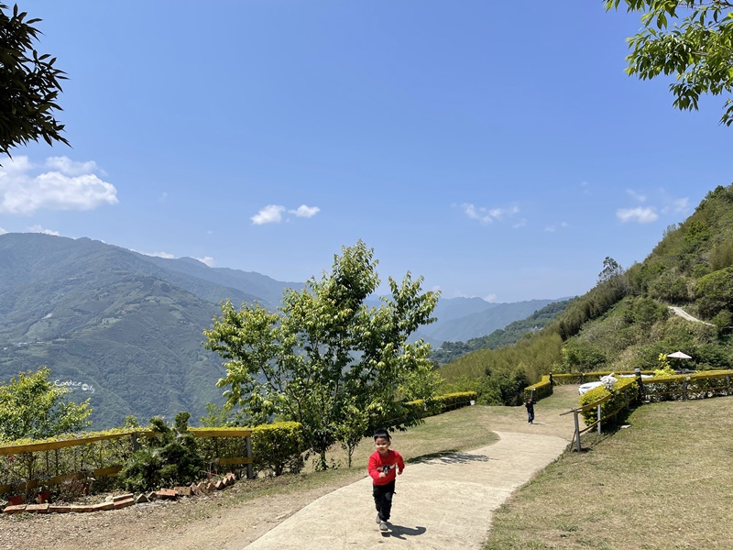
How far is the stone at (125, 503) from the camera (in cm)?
757.4
